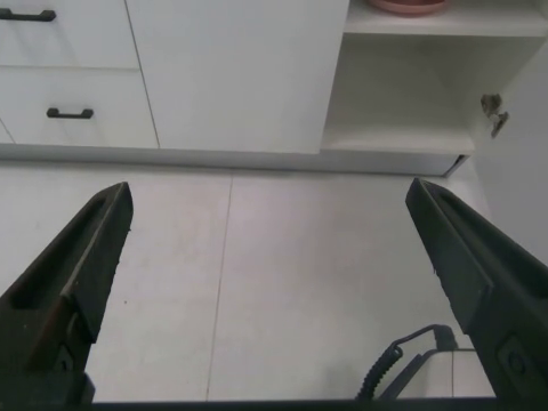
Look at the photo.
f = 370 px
### What's the camera depth reading for the spot at pixel 311,231? No need to be exact.
35 inches.

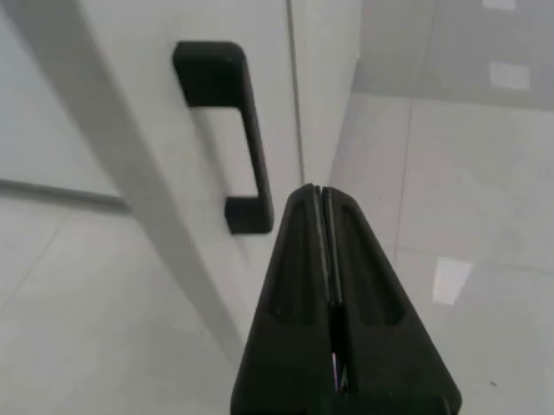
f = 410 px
### What's the camera depth reading for the spot at pixel 463,127? No need to be exact.
44 inches.

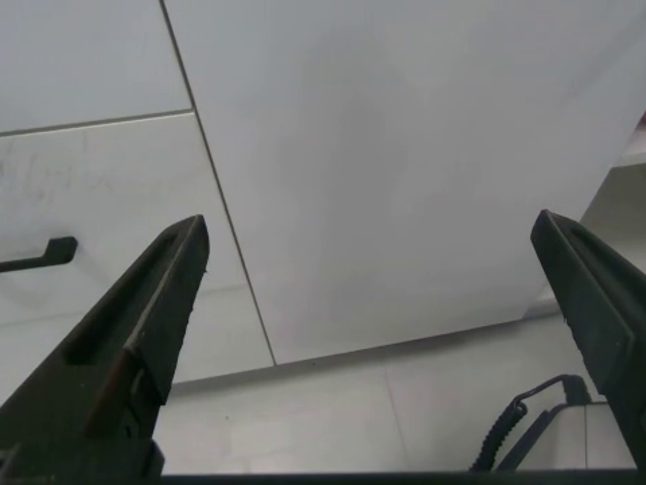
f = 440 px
### What's the camera depth reading for the spot at pixel 312,262? No need to be exact.
18 inches.

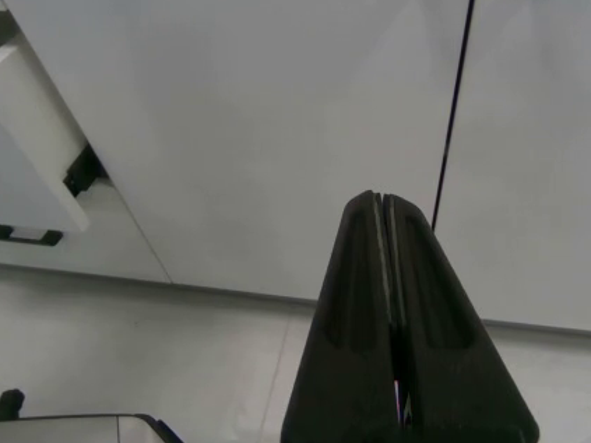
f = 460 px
### What's the camera depth reading for the spot at pixel 306,229? No need to be exact.
24 inches.

